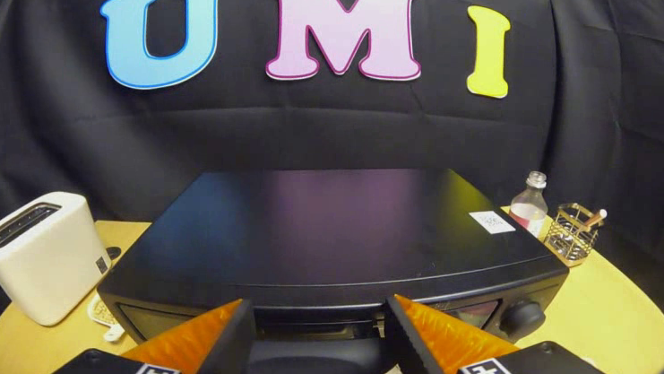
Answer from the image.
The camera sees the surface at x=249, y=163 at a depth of 25.2 inches.
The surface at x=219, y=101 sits 22.5 inches from the camera.
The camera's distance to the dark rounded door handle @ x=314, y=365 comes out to 4.7 inches.
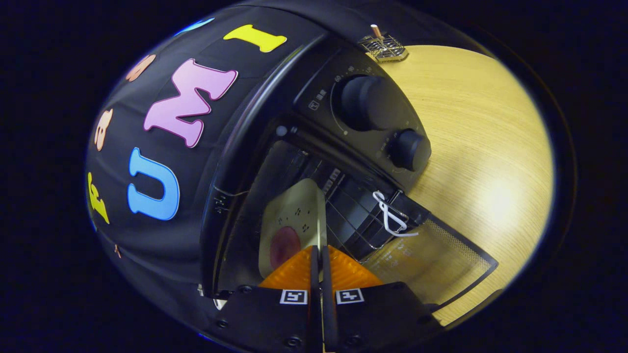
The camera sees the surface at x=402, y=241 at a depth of 6.4 inches.
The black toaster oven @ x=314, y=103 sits 2.6 inches from the camera.
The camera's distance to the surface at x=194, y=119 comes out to 16.0 inches.
